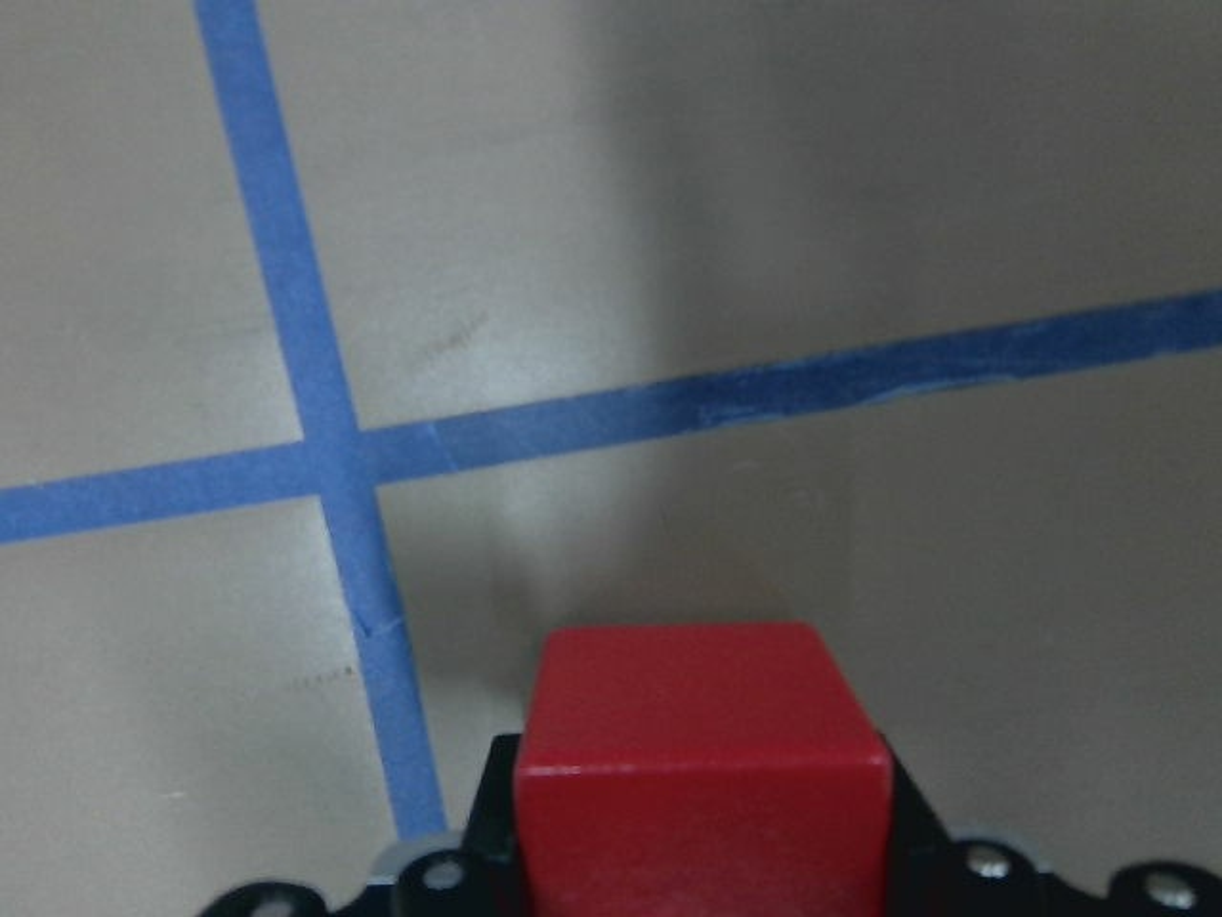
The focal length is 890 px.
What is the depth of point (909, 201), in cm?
14.9
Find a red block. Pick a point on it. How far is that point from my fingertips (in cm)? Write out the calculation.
Where the fingertips would meet: at (684, 779), depth ≈ 16.0 cm
Red block: at (701, 774), depth ≈ 11.8 cm
Ahead = object depth - fingertip depth = 11.8 - 16.0 = -4.2 cm
Right of the fingertips ≈ -0.1 cm
Down from the fingertips ≈ -1.6 cm
Straight-line distance = sqrt(ahead^2 + right^2 + down^2) = sqrt((-4.2)^2 + (-0.1)^2 + (-1.6)^2) = 4.5 cm
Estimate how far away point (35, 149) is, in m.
0.147
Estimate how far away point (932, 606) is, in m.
0.163
